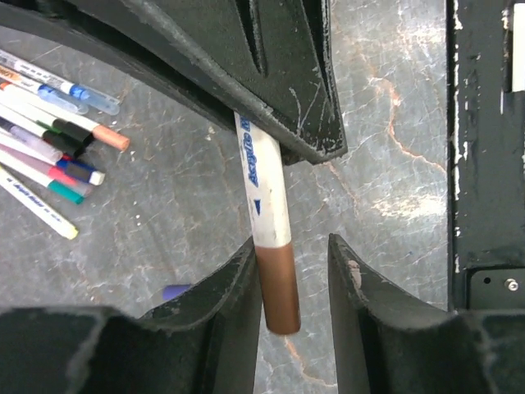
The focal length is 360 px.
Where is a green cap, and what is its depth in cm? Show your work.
Location: (56, 186)
Opposite edges: (50, 183), (82, 201)
Span in pixels = sqrt((82 - 50)**2 + (201 - 183)**2) = 37 px
Physical span ~ 3.4 cm
Distance = focal length * physical span / span in pixels = 360 * 3.4 / 37 = 33.1 cm
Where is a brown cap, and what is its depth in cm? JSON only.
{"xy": [273, 258], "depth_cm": 10.9}
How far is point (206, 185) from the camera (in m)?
0.33
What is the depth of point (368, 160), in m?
0.32
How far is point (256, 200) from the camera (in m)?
0.11
